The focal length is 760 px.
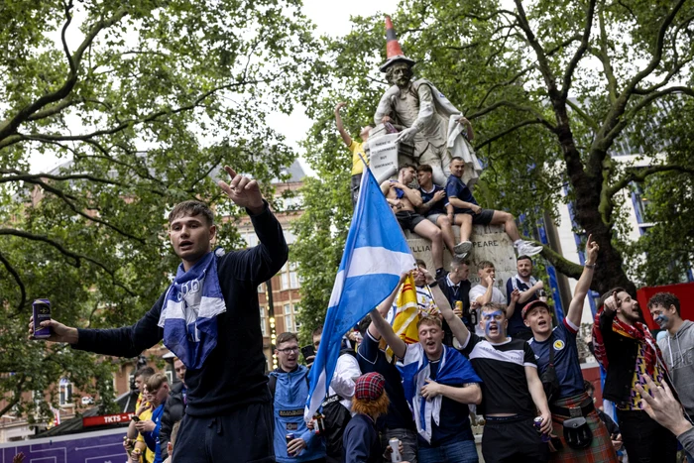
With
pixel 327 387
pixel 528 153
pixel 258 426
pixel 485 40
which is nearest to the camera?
pixel 258 426

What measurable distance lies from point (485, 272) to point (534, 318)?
2.81m

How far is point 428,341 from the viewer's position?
20.1 feet

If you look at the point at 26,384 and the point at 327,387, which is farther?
the point at 26,384

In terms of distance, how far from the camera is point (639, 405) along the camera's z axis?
6488 millimetres

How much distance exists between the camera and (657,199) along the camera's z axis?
2264 centimetres

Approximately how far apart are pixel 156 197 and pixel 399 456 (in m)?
13.8

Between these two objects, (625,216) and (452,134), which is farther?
(625,216)

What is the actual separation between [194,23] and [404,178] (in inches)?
362

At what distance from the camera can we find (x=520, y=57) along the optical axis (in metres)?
21.4

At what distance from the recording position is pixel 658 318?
720 centimetres

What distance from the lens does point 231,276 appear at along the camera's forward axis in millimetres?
3803

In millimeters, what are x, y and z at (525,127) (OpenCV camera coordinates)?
(5344, -3109, 22812)

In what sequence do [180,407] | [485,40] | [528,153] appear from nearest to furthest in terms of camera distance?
1. [180,407]
2. [485,40]
3. [528,153]

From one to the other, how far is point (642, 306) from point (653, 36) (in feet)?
29.8

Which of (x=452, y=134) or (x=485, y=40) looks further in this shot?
(x=485, y=40)

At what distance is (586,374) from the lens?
48.9 ft

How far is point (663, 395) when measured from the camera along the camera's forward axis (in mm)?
2900

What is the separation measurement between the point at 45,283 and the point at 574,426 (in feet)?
59.5

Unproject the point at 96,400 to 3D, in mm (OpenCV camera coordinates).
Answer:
(-9944, 6695, 30344)

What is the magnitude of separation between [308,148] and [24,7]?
2249 cm

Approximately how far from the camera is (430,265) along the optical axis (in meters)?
10.3

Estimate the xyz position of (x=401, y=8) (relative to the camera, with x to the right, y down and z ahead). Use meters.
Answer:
(1.55, -6.40, 21.91)
